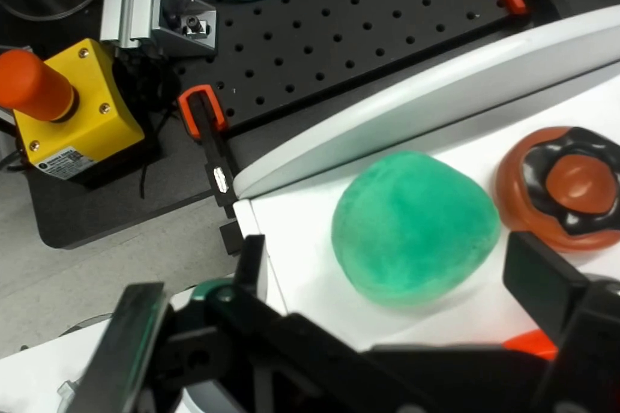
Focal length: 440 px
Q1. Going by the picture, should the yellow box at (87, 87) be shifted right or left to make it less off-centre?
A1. right

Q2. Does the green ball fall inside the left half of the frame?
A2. no

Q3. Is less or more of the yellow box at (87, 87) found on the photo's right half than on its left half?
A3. less

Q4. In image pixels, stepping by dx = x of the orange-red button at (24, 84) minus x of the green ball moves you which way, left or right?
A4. left

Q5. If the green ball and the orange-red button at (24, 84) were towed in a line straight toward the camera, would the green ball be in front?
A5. yes

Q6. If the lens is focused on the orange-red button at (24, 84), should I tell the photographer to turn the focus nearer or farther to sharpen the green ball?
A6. nearer

